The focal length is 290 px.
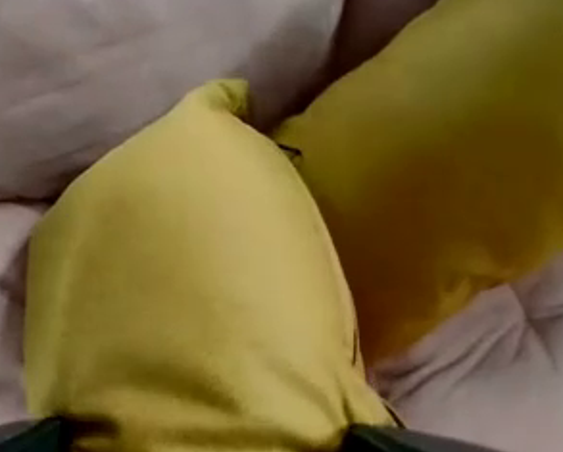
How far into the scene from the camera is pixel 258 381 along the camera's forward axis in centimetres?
7.4

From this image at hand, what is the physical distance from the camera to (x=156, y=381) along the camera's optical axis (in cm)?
7.0

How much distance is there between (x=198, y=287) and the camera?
0.08 metres

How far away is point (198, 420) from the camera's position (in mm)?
66

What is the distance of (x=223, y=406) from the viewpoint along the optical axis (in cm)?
6.8

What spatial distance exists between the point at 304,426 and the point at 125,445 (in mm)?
54

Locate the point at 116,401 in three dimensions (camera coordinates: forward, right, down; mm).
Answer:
(67, -49, 52)

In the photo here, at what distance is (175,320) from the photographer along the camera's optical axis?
78 mm

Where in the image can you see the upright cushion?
(496,154)

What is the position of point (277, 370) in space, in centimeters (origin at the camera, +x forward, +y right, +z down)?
(7.8, 0.0, 4.1)

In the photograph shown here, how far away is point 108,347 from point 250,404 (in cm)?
4.9

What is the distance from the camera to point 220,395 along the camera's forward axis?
6.9 cm

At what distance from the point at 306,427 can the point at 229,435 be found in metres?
0.02

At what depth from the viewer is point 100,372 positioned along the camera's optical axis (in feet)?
0.24

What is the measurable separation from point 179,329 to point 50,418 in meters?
0.05
